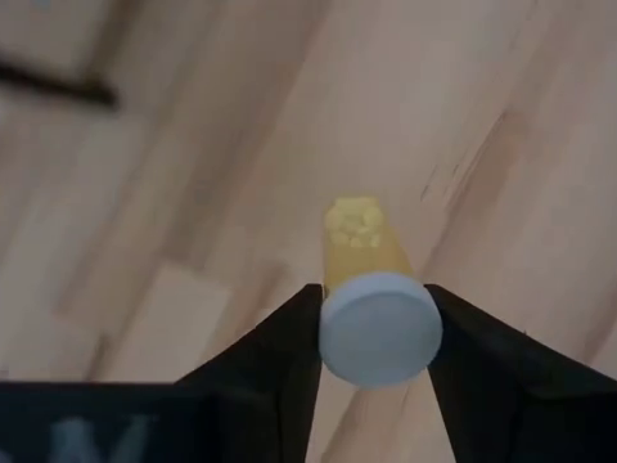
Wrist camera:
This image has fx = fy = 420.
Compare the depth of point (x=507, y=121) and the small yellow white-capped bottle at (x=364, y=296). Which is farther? point (x=507, y=121)
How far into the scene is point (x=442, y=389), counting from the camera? 0.090 m
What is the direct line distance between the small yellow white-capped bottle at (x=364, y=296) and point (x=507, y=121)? 0.192 m
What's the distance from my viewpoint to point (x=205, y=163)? 0.222 m
